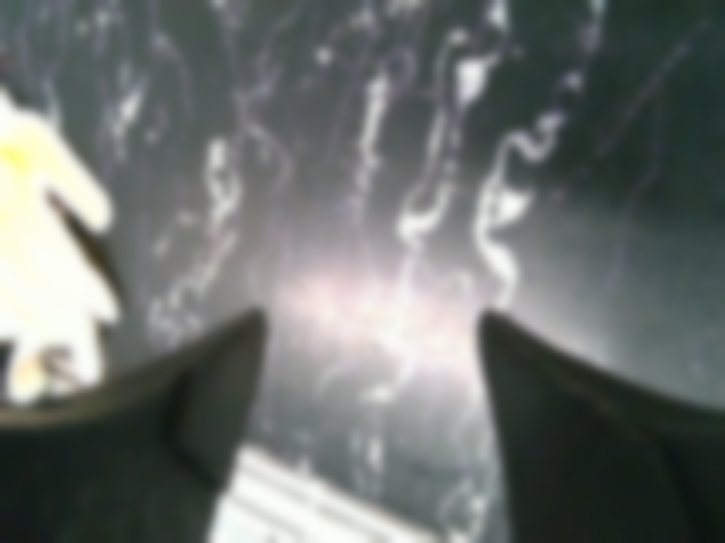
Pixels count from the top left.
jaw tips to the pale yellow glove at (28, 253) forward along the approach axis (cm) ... 14.2
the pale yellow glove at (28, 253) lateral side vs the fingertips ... left
